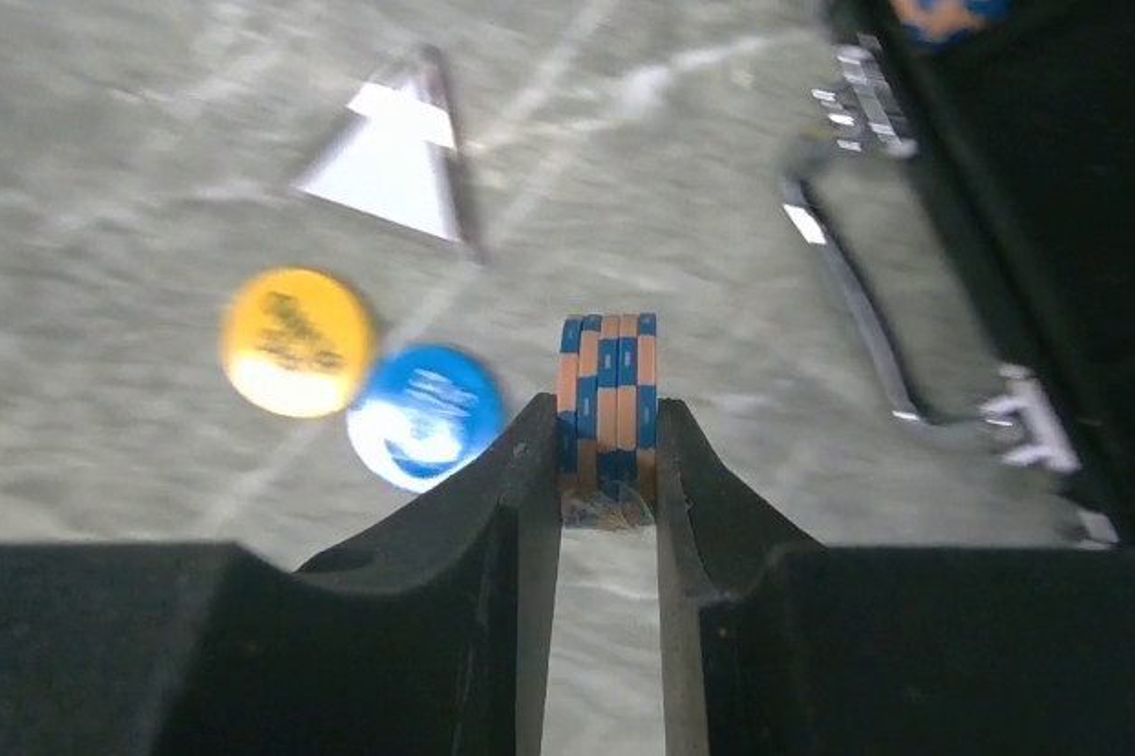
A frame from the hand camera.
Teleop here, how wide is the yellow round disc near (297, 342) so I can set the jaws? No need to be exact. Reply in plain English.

For the yellow round disc near (297, 342), the width is 5 cm.

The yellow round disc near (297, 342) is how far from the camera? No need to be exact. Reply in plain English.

The distance between the lens and the yellow round disc near (297, 342) is 26 cm.

